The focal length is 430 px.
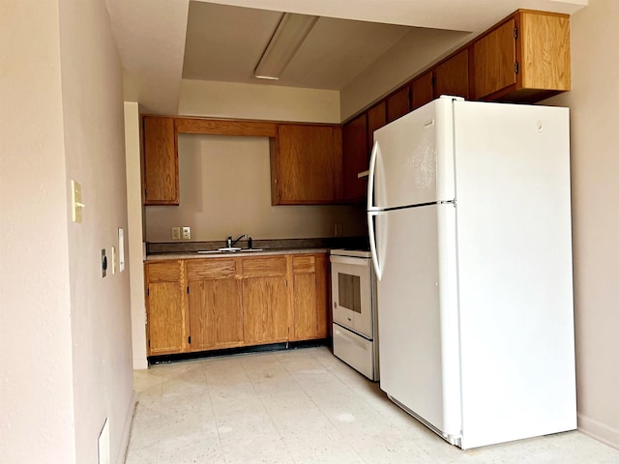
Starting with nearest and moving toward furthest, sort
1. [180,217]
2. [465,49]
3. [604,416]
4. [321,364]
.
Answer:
1. [604,416]
2. [465,49]
3. [321,364]
4. [180,217]

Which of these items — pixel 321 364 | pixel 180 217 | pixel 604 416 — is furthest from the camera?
pixel 180 217

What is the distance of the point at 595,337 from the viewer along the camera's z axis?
211cm

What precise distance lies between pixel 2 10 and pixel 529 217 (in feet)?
7.11

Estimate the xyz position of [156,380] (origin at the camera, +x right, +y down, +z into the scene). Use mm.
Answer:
(-1125, 1089, 3156)

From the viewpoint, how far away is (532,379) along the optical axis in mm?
2090

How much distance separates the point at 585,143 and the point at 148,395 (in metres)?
2.97

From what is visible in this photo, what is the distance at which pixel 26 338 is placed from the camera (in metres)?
1.05

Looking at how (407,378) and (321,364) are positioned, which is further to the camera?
(321,364)

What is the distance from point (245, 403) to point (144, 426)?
59cm

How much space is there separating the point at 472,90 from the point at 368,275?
4.38 ft

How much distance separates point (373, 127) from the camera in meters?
3.76

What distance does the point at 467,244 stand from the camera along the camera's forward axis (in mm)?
2012

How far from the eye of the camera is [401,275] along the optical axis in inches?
91.9

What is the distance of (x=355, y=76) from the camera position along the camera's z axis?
4023mm

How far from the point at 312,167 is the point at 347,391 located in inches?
90.0

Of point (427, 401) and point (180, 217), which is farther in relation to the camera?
point (180, 217)

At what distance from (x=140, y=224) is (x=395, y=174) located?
2041 millimetres

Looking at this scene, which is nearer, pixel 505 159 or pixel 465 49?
pixel 505 159

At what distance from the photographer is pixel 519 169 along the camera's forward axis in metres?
2.11

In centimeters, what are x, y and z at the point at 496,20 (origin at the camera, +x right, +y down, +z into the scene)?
(97, -110, 223)

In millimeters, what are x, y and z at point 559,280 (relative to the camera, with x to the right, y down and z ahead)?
(1256, 245, 2162)

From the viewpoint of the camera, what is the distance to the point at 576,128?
219 cm
